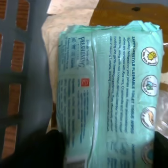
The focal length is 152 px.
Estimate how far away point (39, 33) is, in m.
0.140
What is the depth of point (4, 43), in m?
0.120
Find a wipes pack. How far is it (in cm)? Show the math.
Position in the image: (106, 88)
Edge pixels: (56, 94), (158, 94)
Apparent size = 158 − 56 = 102 px
Real size ≈ 5.8 cm
Distance from the camera = focal length × real size ÷ apparent size = 152 × 5.8 ÷ 102 = 8.6 cm
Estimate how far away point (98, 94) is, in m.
0.082
